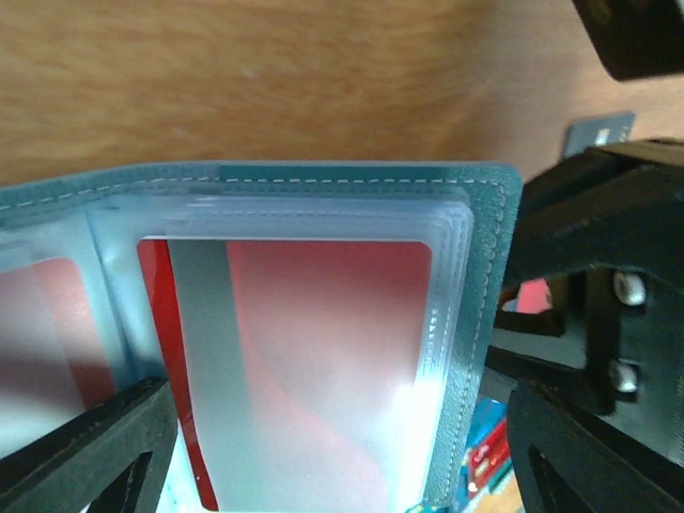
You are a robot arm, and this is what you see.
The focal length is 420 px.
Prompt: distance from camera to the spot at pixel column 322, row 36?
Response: 0.089m

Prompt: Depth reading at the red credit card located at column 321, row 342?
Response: 0.091m

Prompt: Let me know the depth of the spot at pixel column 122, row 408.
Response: 0.079m

